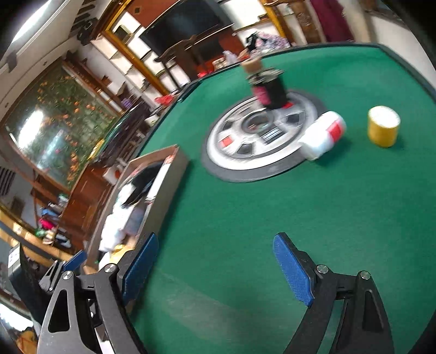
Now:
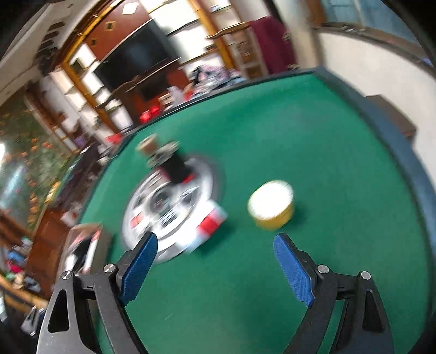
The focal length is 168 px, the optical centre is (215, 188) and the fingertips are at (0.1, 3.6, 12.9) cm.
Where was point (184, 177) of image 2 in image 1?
[283, 103]
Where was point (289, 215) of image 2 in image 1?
[395, 138]
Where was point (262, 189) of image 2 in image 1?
[374, 109]
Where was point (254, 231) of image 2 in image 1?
[369, 146]
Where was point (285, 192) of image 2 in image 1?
[393, 114]
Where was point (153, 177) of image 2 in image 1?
[240, 106]
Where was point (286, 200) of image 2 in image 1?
[395, 121]
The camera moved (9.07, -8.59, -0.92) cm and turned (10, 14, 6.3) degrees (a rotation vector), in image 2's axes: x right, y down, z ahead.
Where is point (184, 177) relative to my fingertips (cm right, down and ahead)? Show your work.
Same point in image 1: (283, 103)
Lens distortion: too large to triangulate
Depth ~ 28.8 cm
Right of the camera = (x - centre x) * depth / focal length = (184 - 215) * 28.8 / 168 = -5.3 cm
Down from the camera = (y - centre y) * depth / focal length = (177 - 188) * 28.8 / 168 = -1.9 cm
Offset = (right, down, depth) - fingertips = (-5.3, -1.9, 28.8) - (0.1, 3.6, 12.9) = (-5.4, -5.5, 15.9) cm
Would closing now pinch that exact spot? no
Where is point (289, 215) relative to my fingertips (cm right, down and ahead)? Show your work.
Same point in image 1: (395, 138)
Lens distortion: too large to triangulate
Depth ~ 16.5 cm
Right of the camera ~ 7.9 cm
Down from the camera ~ 2.9 cm
Offset = (right, down, depth) - fingertips = (7.9, 2.9, 16.5) - (0.1, 3.6, 12.9) = (7.8, -0.7, 3.6) cm
Would closing now pinch that exact spot? no
